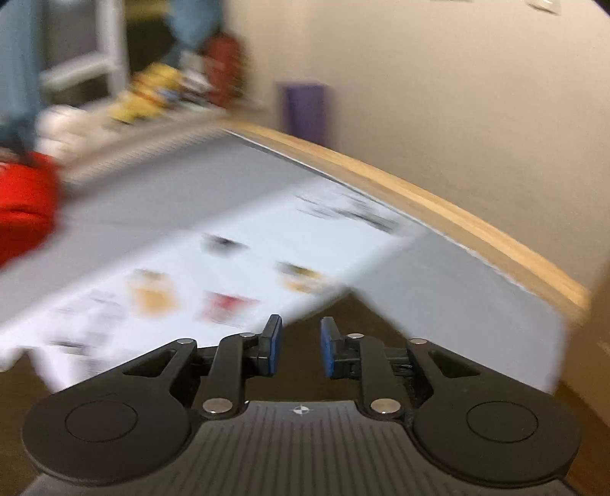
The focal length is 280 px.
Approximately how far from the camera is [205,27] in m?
1.233

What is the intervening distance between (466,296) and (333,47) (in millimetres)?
1169

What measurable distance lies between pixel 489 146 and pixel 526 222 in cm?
27.1

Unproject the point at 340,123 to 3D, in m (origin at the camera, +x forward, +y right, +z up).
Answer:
(1.193, 0.158, 0.617)

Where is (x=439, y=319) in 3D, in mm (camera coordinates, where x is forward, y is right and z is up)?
(363, 188, -86)

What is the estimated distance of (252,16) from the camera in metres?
1.019

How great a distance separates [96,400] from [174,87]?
158.8 centimetres

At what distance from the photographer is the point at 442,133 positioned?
834 millimetres

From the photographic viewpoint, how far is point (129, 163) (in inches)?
41.89

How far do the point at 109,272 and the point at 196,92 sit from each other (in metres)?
1.204

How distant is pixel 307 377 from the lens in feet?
1.014

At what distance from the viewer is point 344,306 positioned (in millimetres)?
396

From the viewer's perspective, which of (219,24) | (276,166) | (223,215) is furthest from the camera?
(219,24)

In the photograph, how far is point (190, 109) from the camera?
121.3 cm

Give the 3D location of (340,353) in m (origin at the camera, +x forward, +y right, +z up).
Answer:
(0.092, 0.012, -0.032)

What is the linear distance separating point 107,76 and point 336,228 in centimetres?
208.8

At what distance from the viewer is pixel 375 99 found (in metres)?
0.991

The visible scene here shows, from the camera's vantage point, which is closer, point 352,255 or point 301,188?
point 352,255

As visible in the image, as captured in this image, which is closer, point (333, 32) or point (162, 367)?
point (162, 367)

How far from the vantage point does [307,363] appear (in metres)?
0.325

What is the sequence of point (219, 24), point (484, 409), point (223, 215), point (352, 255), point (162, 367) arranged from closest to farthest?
point (484, 409) → point (162, 367) → point (352, 255) → point (223, 215) → point (219, 24)

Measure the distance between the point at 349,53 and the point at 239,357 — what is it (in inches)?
49.96

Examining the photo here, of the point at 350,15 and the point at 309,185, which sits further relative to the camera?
the point at 350,15
